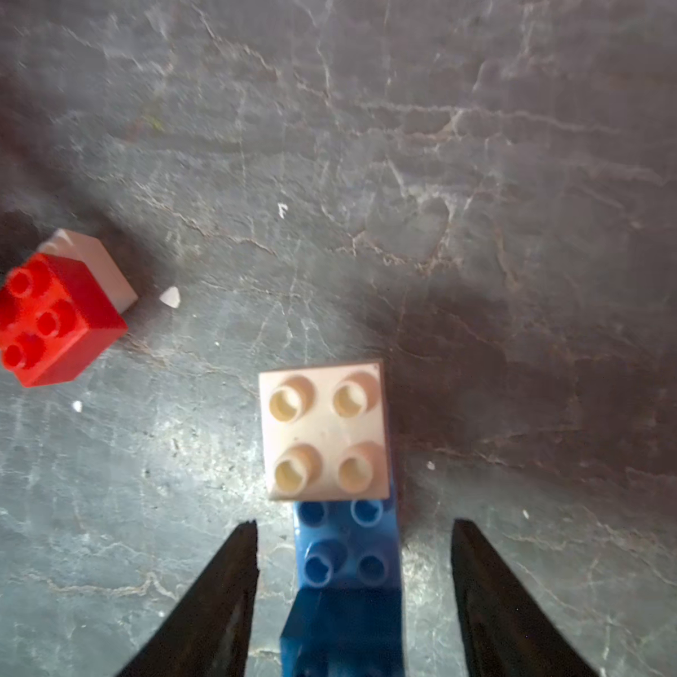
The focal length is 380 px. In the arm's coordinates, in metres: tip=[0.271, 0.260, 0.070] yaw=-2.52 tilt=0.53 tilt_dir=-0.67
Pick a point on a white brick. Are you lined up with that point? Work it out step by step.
White brick: pixel (324, 430)
Where the gripper would land: (359, 523)
Offset right in the picture ≈ -0.007 m
Offset up in the picture ≈ 0.027 m
Picture right, in the arm's axes = (cos(yaw), sin(yaw)) = (cos(-2.52), sin(-2.52)) = (-0.813, -0.582)
Picture up, in the arm's axes = (-sin(yaw), cos(yaw)) = (0.582, -0.813)
Move = offset right × picture right + offset up × picture up = -0.007 × (-0.813, -0.582) + 0.027 × (0.582, -0.813) = (0.021, -0.018) m
Goal = tip + move = (0.271, 0.260) + (0.021, -0.018) = (0.292, 0.242) m
Distance to move = √(0.021² + (-0.018)²) = 0.028 m
Lined up (within 0.02 m)? 0.028 ≥ 0.02, so no
